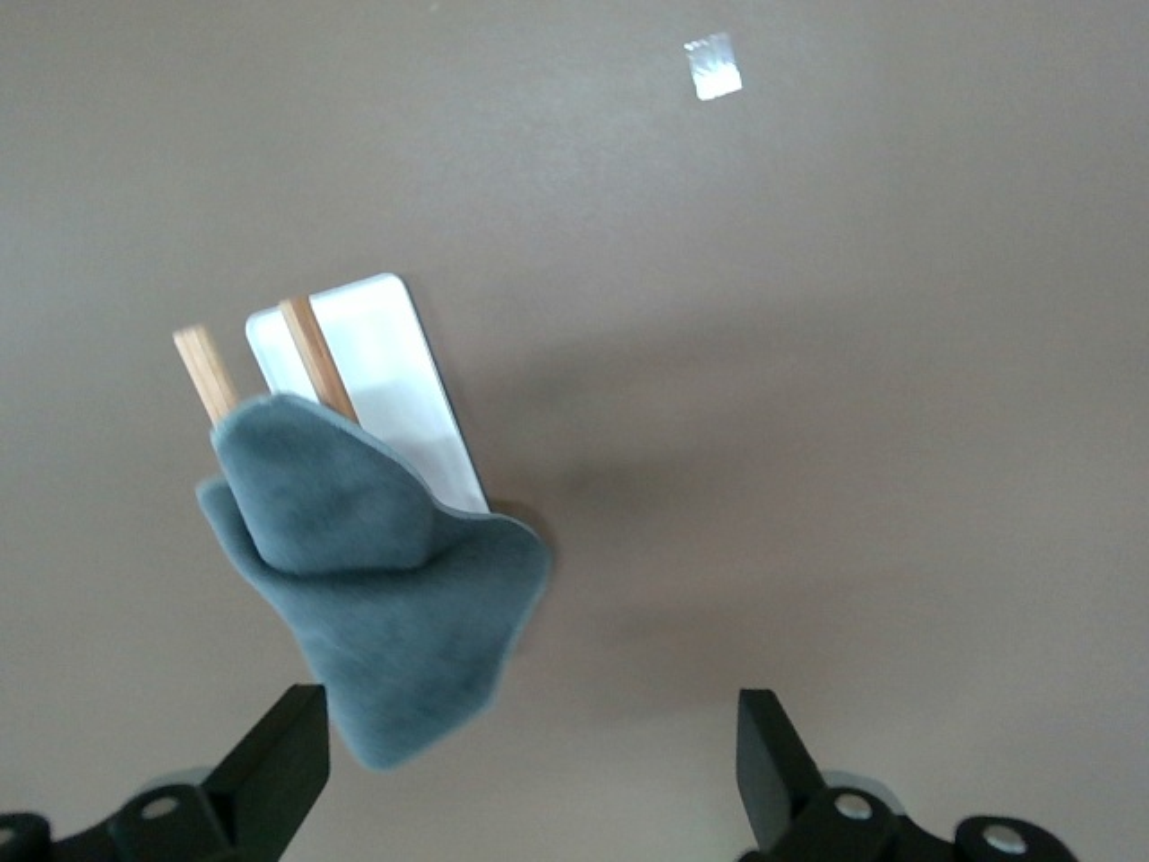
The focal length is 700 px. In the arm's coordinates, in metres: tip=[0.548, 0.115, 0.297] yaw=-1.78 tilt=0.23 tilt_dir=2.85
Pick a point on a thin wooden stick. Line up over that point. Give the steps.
Thin wooden stick: at (297, 309)
Going straight down, the gripper lands at: (572, 386)
Offset right in the image ≈ -0.129 m
Offset up in the image ≈ 0.067 m
Image right, in the arm's axes = (cos(yaw), sin(yaw)) = (cos(-1.78), sin(-1.78)) = (-0.208, -0.978)
Image up, in the arm's axes = (-sin(yaw), cos(yaw)) = (0.978, -0.208)
Move = offset right × image right + offset up × image up = -0.129 × (-0.208, -0.978) + 0.067 × (0.978, -0.208) = (0.092, 0.112) m
New position = tip + move = (0.548, 0.115) + (0.092, 0.112) = (0.640, 0.227) m
Distance to move = √(0.092² + 0.112²) = 0.145 m
Lined up to begin with (within 0.02 m)? 0.145 ≥ 0.02, so no
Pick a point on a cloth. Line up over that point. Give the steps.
Cloth: at (404, 593)
Going straight down, the gripper lands at: (572, 386)
Offset right in the image ≈ -0.083 m
Offset up in the image ≈ -0.074 m
Image right, in the arm's axes = (cos(yaw), sin(yaw)) = (cos(-1.78), sin(-1.78)) = (-0.208, -0.978)
Image up, in the arm's axes = (-sin(yaw), cos(yaw)) = (0.978, -0.208)
Move = offset right × image right + offset up × image up = -0.083 × (-0.208, -0.978) + (-0.074) × (0.978, -0.208) = (-0.055, 0.097) m
New position = tip + move = (0.548, 0.115) + (-0.055, 0.097) = (0.493, 0.212) m
Distance to move = √((-0.055)² + 0.097²) = 0.112 m
Lined up to begin with (within 0.02 m)? 0.112 ≥ 0.02, so no
